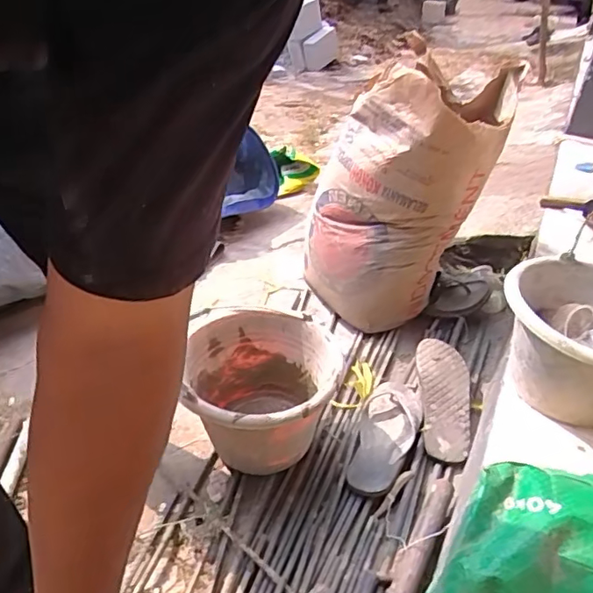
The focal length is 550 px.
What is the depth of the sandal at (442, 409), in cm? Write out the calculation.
Edge pixels: (439, 340), (452, 464)
Real size ≈ 23.7 cm
Apparent size = √((452 - 439)² + (464 - 340)²) = 125 px
Distance = focal length · real size / apparent size = 550 · 23.7 / 125 = 104.3 cm
